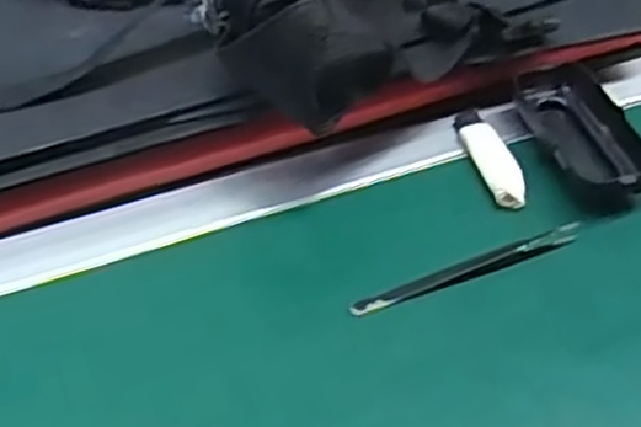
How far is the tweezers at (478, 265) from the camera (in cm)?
47.9
